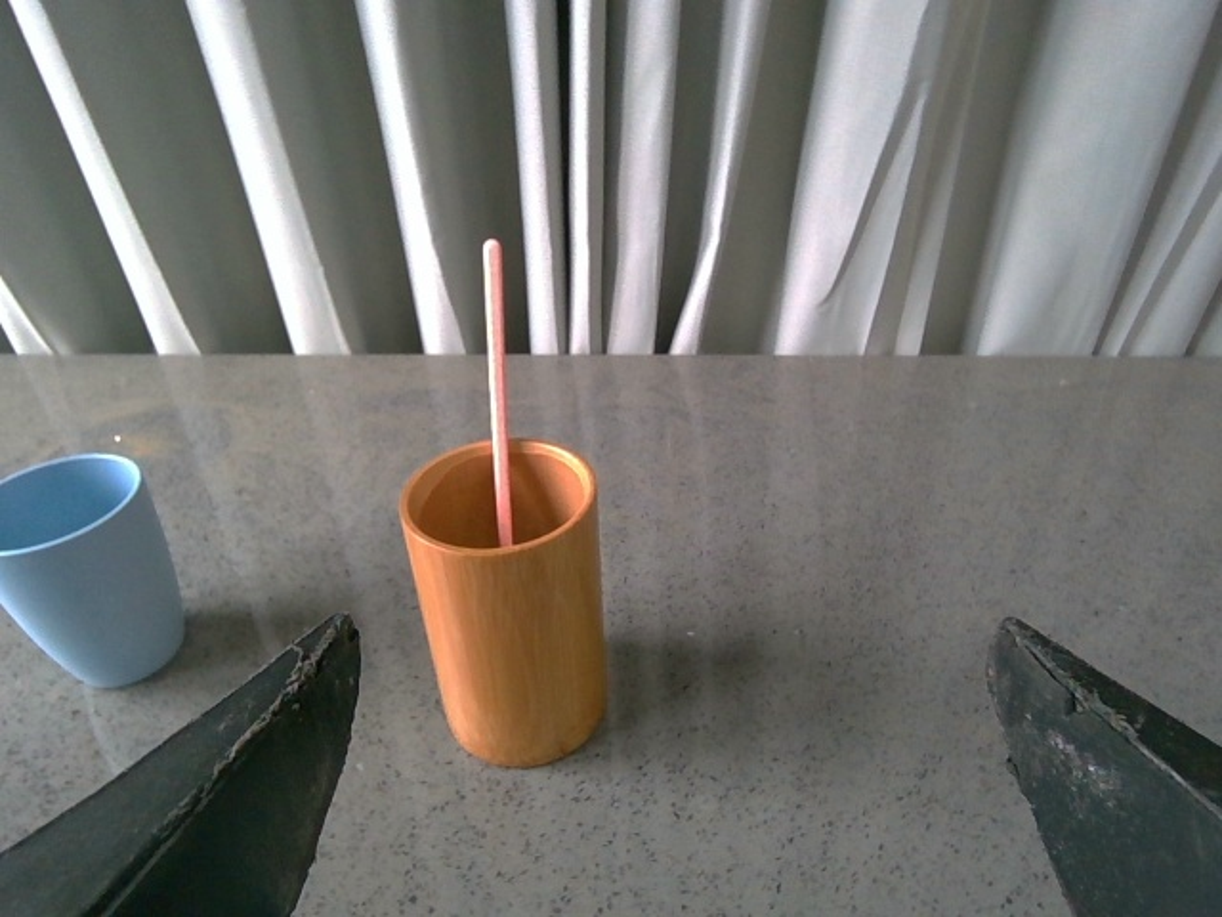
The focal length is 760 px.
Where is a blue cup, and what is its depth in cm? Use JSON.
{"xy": [86, 568], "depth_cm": 34.1}
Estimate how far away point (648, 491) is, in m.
0.528
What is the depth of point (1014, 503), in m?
0.509
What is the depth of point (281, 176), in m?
0.618
